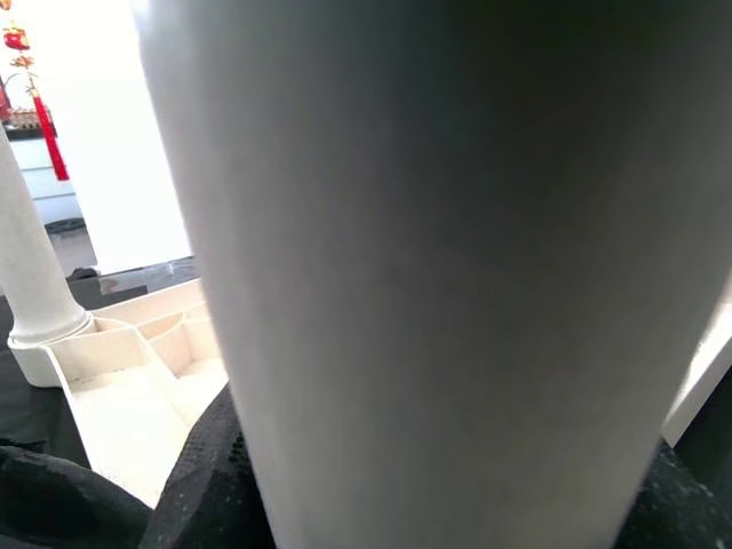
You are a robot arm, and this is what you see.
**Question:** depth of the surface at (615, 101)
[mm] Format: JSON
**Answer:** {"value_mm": 39}

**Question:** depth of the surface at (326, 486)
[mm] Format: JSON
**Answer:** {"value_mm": 61}

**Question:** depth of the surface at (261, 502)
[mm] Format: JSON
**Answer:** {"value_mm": 68}

